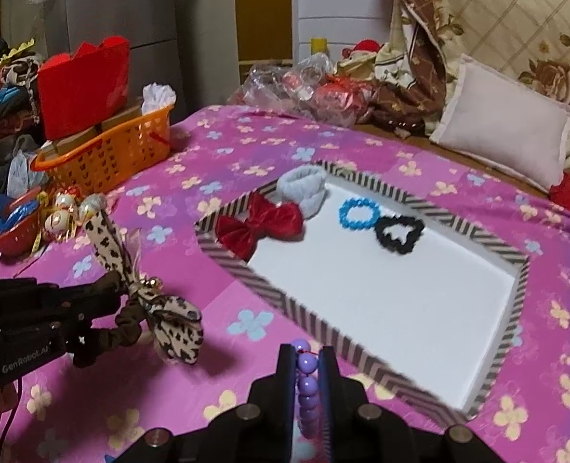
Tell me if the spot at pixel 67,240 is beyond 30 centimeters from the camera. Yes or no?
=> yes
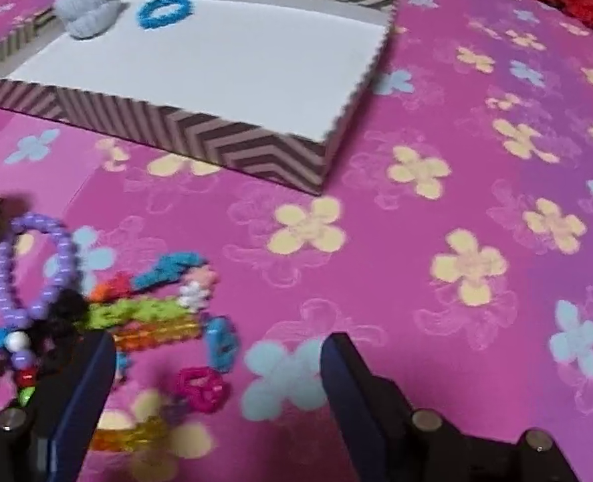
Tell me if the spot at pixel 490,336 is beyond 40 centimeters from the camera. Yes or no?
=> no
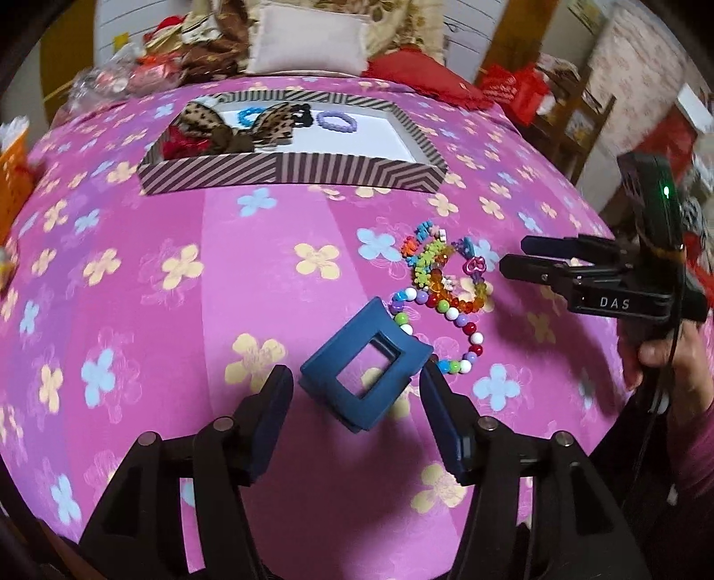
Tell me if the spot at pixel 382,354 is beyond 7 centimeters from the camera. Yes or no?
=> yes
